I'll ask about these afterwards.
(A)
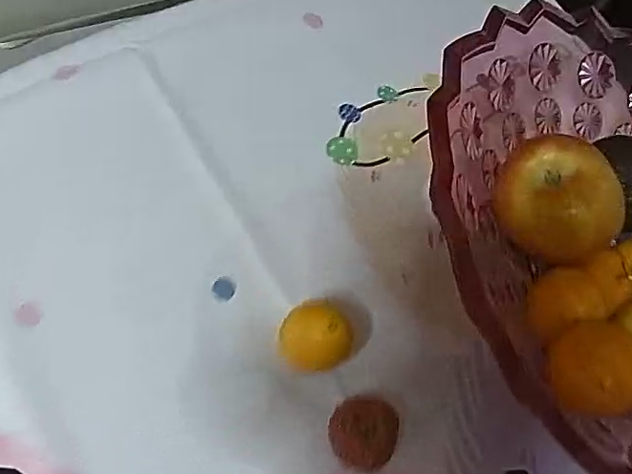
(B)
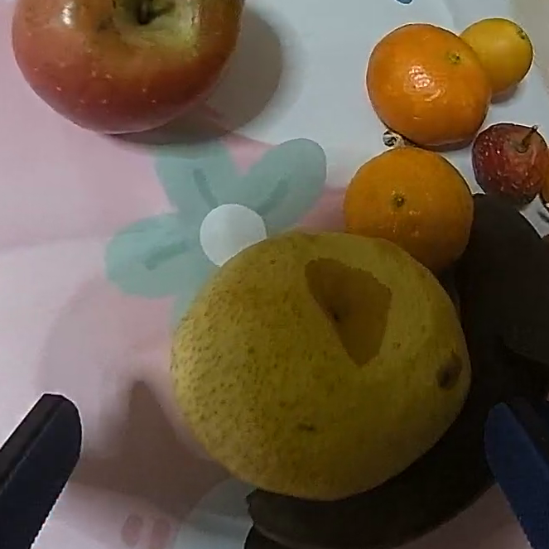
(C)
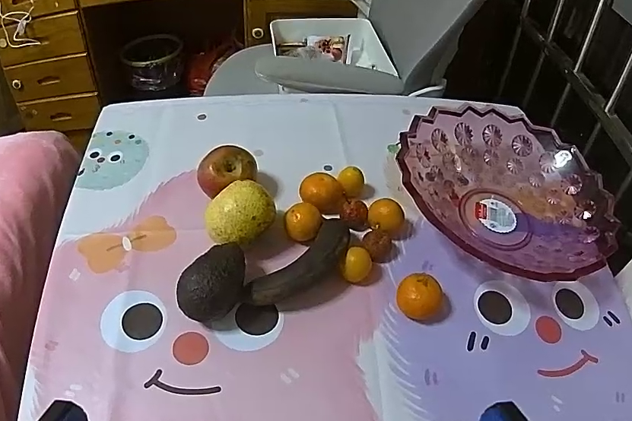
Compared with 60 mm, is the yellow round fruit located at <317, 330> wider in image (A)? No
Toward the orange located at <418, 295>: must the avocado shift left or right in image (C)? Right
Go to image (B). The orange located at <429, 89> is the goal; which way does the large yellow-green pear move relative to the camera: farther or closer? Farther
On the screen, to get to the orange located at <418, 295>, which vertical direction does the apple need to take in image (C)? Down
